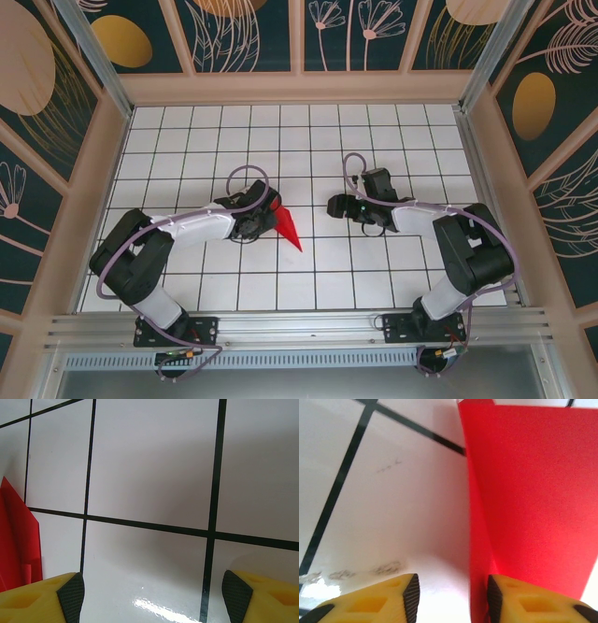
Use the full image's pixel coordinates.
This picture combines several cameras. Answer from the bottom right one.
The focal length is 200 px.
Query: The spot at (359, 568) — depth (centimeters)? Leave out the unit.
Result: 10
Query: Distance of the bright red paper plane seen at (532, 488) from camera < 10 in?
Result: Yep.
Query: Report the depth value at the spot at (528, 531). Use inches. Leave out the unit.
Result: 5
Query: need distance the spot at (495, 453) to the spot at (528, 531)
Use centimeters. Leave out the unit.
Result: 5
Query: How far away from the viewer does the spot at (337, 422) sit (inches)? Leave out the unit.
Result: 3
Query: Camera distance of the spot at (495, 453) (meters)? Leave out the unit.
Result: 0.11
